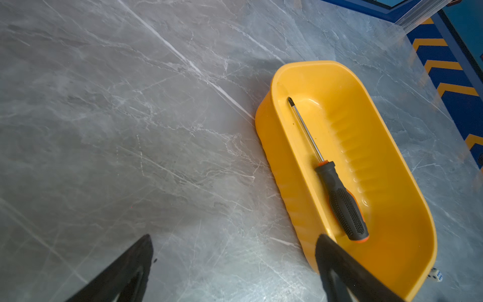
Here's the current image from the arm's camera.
Query: Along the gripper's pointing direction, how far is the fingertip plane from the screwdriver at x=346, y=210? I need it in cm. No need to be exact.
Result: Approximately 9 centimetres.
Query: Which direction, left or right, aligns the end effector with the screwdriver at x=346, y=210?
Result: Right.
